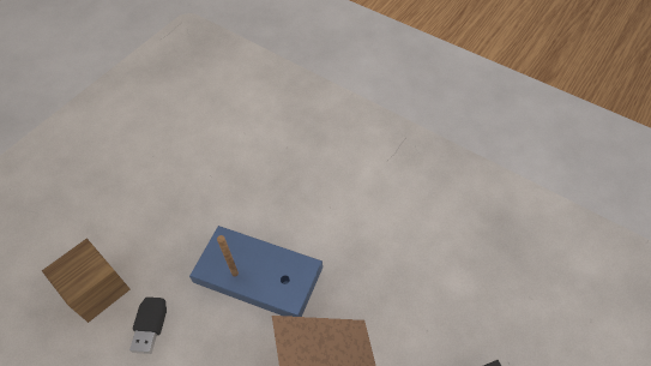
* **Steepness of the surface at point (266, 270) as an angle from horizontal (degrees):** 0
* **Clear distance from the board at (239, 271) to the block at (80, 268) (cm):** 4
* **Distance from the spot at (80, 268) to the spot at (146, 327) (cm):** 5
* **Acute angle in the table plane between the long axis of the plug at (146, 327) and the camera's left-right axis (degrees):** 84
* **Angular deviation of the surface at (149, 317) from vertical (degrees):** 90
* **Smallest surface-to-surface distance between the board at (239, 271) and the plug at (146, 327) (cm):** 2
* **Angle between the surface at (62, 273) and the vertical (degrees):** 90
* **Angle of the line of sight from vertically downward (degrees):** 35
